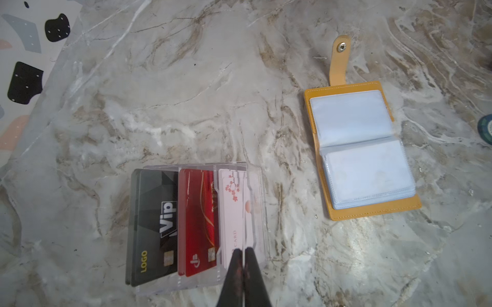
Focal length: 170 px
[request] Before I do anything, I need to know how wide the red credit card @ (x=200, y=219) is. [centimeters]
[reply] It's about 3.2 centimeters across.
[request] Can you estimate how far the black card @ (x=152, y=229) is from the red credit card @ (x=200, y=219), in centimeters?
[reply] It's about 4.1 centimeters.
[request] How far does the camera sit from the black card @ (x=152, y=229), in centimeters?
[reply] Somewhere near 15.1 centimeters.
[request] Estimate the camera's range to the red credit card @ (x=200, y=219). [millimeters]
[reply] Roughly 164 millimeters from the viewpoint.
